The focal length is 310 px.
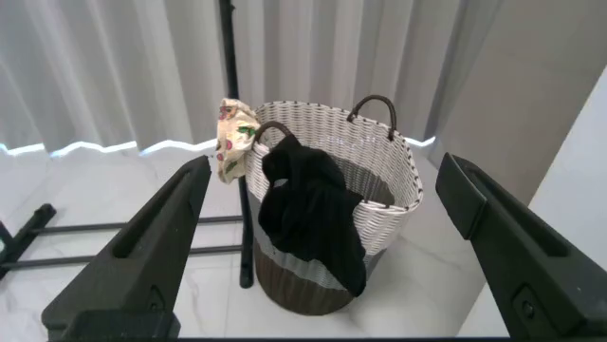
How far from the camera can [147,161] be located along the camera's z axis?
1392 mm

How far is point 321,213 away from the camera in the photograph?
0.54 meters

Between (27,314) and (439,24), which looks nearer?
(27,314)

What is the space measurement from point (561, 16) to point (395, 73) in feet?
2.07

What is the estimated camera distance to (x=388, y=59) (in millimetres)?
1428

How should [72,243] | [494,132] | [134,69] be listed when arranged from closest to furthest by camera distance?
[72,243]
[494,132]
[134,69]

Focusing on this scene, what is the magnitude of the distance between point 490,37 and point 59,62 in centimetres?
183.0

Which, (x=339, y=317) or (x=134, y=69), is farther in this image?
(x=134, y=69)

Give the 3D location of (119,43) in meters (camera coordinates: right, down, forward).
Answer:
(-0.767, -0.546, 1.288)

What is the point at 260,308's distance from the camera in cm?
82.9

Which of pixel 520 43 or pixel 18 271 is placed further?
pixel 520 43

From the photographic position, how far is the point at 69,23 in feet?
4.04

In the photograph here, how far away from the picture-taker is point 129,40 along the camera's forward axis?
1.29 meters

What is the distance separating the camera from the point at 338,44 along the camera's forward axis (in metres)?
1.38

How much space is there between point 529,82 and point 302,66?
887 mm

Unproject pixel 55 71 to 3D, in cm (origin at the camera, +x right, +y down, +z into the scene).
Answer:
(-108.9, -44.5, 134.5)

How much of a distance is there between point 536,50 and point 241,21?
109.6 cm

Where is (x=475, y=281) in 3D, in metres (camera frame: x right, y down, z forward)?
(0.536, 0.336, 0.936)

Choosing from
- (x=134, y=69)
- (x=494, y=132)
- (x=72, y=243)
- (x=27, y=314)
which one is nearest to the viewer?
(x=27, y=314)

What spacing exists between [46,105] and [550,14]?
2.04 metres

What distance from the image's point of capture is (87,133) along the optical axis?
4.945 feet

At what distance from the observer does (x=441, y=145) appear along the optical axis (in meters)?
1.46

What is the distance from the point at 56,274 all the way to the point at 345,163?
89.5 centimetres
